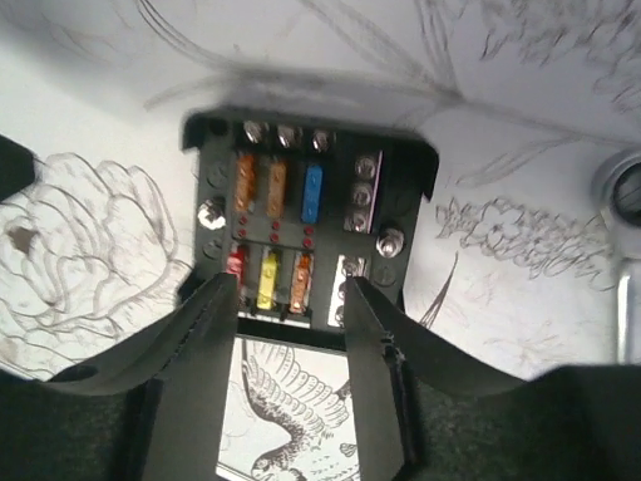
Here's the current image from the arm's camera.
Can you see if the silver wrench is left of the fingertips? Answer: No
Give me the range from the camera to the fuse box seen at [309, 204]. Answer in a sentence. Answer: That's 17.5 centimeters.
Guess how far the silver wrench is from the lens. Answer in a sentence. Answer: It's roughly 18.7 centimeters from the lens.
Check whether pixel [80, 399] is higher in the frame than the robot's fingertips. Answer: No.
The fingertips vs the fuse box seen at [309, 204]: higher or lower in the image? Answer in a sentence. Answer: The fingertips are lower in the image.
